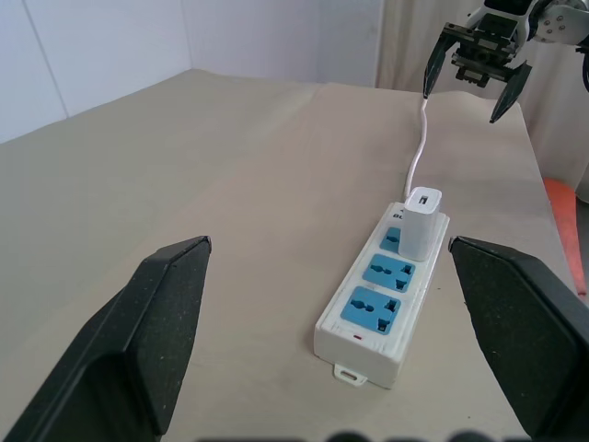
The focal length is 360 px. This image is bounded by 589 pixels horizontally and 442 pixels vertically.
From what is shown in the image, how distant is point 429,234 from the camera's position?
0.902ft

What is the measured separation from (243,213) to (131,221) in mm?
126

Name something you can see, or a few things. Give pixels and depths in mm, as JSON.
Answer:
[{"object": "charger", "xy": [421, 225], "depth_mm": 270}]

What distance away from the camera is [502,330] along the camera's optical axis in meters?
0.08

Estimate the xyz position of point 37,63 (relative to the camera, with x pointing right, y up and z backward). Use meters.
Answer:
(-0.456, 0.281, -0.629)

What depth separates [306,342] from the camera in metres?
0.27

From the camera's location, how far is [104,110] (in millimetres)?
725

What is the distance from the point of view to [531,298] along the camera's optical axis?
0.224 ft

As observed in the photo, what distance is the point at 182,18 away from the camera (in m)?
0.92

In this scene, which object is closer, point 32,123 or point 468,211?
point 468,211

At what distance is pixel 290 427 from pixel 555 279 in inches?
7.93

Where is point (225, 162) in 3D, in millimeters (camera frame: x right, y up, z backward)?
(-101, 85, -517)

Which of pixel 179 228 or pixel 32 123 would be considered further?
pixel 32 123

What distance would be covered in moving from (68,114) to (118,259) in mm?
505

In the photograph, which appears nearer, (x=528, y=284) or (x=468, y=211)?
(x=528, y=284)

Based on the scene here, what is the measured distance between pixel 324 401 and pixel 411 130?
47.9cm

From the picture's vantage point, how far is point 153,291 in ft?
0.22

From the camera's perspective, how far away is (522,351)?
0.233 feet
